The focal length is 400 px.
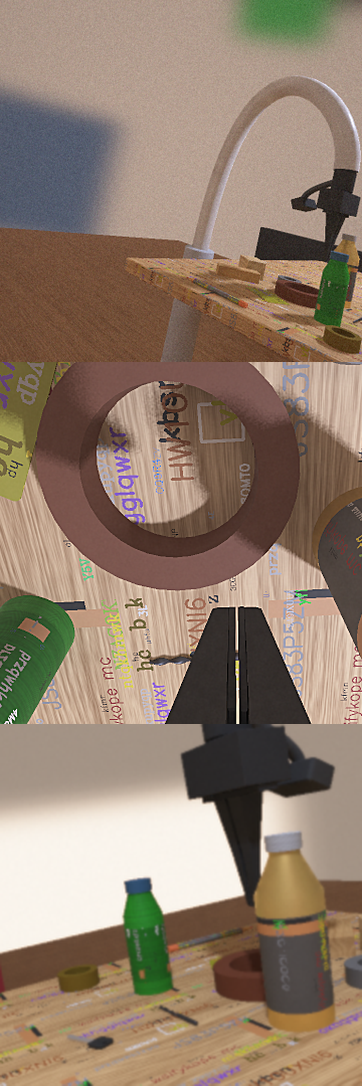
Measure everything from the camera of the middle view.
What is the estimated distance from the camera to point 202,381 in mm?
155

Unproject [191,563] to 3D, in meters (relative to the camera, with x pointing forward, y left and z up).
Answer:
(0.187, -0.005, -0.010)

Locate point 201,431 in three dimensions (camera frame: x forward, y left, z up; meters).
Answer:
(0.186, -0.010, 0.052)

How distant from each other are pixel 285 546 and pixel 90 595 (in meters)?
0.110

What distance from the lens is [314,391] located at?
17.3 centimetres

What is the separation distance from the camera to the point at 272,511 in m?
0.173

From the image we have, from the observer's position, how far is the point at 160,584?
194 mm

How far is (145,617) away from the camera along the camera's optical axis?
0.231 m

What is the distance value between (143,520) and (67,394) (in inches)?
2.70

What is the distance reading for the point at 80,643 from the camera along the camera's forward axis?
0.795ft

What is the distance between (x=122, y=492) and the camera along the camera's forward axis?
0.203 meters

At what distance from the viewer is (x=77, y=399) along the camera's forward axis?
164mm

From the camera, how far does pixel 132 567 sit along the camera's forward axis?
0.191m

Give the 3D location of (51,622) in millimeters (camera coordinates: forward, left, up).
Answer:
(221, 67, -42)
